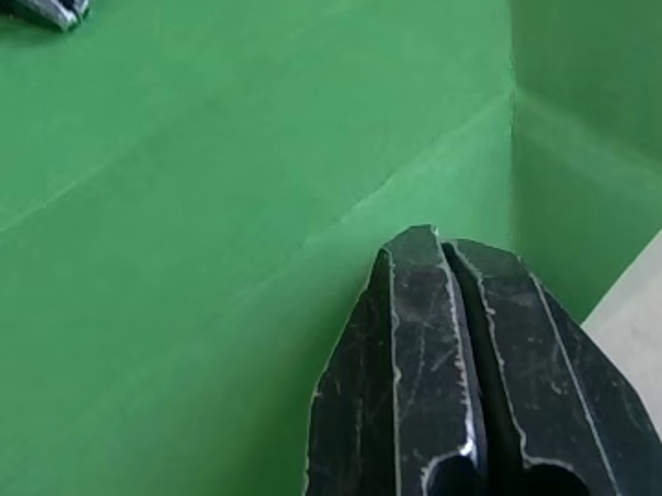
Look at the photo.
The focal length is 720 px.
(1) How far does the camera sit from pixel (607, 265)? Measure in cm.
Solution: That's 10.2 cm.
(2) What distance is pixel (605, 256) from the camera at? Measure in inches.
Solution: Close to 4.0 in.
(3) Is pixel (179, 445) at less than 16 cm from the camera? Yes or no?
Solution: Yes
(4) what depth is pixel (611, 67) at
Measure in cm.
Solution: I'd say 11.0 cm.
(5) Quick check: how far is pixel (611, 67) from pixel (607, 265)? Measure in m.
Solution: That's roughly 0.033 m.
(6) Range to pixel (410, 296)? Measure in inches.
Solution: I'd estimate 2.9 in.
